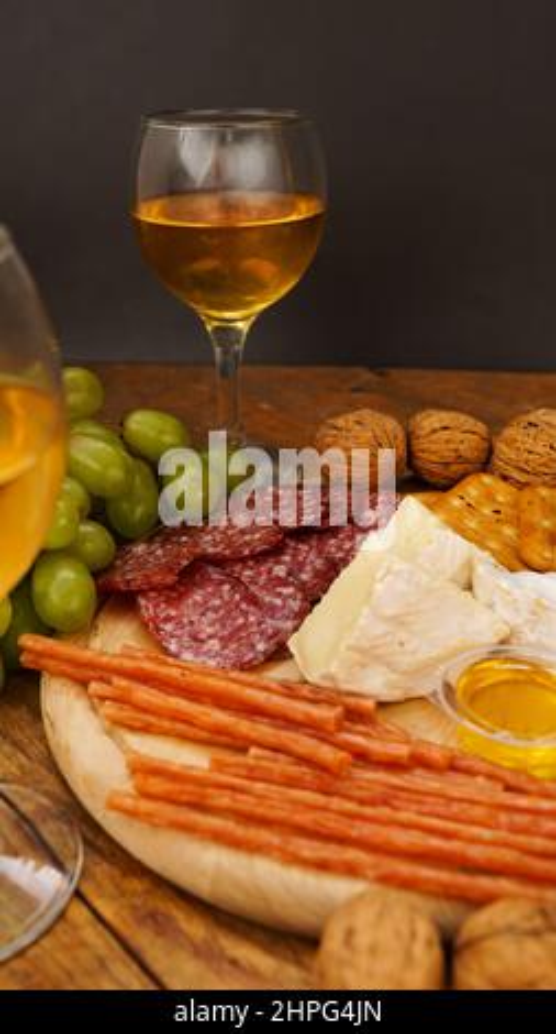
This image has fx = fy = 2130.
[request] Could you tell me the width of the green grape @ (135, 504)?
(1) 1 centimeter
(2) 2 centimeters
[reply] (2) 2 centimeters
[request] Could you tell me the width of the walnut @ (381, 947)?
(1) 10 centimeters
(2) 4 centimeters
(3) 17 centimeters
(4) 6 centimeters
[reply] (2) 4 centimeters
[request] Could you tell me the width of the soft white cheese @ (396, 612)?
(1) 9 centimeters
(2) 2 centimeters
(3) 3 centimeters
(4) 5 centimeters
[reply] (4) 5 centimeters
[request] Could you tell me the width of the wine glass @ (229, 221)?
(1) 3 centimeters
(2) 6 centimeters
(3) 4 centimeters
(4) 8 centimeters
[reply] (4) 8 centimeters
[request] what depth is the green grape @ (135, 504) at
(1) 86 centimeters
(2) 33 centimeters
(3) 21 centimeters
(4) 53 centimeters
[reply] (1) 86 centimeters
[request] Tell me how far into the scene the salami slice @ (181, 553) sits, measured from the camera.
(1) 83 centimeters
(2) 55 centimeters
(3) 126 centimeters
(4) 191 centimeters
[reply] (1) 83 centimeters
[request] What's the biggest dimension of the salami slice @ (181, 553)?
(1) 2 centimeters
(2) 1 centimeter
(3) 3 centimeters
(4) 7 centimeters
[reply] (4) 7 centimeters
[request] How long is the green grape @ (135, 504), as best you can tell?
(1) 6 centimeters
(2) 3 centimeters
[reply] (2) 3 centimeters
